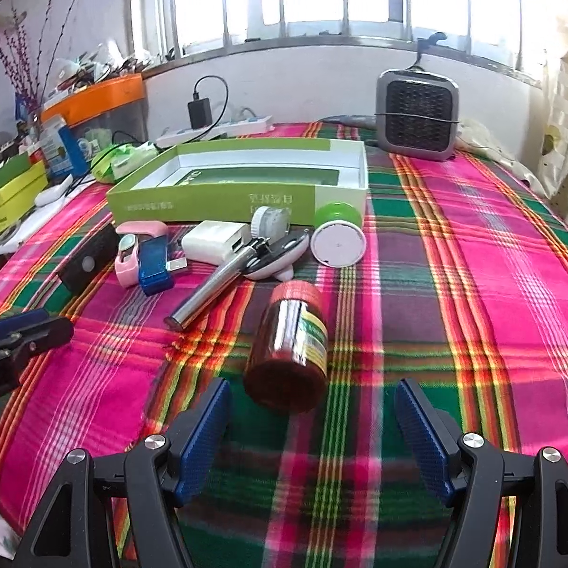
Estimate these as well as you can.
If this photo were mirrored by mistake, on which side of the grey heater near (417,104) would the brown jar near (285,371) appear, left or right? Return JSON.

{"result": "right"}

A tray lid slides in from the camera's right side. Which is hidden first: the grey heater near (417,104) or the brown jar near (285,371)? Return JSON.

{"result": "the grey heater"}

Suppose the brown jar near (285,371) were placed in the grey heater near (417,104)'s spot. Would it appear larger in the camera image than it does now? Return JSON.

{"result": "no"}

